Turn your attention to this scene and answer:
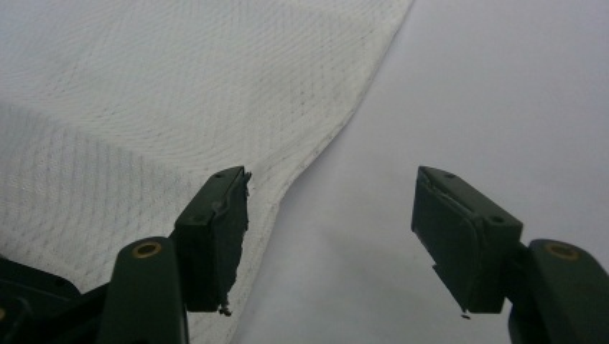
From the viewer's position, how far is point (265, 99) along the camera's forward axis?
0.612 feet

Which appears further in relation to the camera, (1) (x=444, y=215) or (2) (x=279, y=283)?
(2) (x=279, y=283)

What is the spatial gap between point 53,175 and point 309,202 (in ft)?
0.46

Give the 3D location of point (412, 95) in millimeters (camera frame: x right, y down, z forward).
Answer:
(66, -46, 186)

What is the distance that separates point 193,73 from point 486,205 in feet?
0.59

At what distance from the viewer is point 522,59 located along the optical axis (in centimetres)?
19.7

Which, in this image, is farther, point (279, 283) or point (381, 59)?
point (381, 59)

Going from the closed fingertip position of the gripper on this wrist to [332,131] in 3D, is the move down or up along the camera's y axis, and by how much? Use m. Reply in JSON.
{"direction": "up", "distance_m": 0.031}

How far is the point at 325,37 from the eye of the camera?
0.686 feet

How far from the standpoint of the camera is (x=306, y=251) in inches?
5.69

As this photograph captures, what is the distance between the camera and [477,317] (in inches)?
5.02

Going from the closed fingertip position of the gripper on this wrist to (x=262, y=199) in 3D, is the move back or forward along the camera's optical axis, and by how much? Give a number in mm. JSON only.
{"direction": "forward", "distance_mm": 36}

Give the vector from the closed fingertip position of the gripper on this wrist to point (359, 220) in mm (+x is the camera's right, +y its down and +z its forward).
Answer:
(18, 15, 39)

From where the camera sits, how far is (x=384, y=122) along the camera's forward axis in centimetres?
17.7

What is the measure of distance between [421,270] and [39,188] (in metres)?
0.20

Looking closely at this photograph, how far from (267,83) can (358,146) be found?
0.07 metres

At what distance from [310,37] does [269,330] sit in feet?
0.58

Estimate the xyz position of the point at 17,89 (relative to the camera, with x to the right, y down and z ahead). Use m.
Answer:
(-0.177, -0.052, 0.192)

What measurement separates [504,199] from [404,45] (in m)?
0.12

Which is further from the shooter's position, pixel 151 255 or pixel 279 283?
pixel 279 283

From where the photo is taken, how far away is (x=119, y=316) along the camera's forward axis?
5.3 cm

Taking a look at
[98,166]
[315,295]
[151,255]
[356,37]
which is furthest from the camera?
[356,37]

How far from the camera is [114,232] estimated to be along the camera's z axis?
0.15 m

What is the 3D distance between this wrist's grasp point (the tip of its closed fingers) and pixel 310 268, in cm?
4.6

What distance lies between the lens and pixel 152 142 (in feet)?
0.57

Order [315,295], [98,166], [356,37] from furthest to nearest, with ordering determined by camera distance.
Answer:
[356,37] > [98,166] > [315,295]

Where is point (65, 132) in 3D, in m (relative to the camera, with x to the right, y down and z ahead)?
(-0.135, -0.023, 0.175)
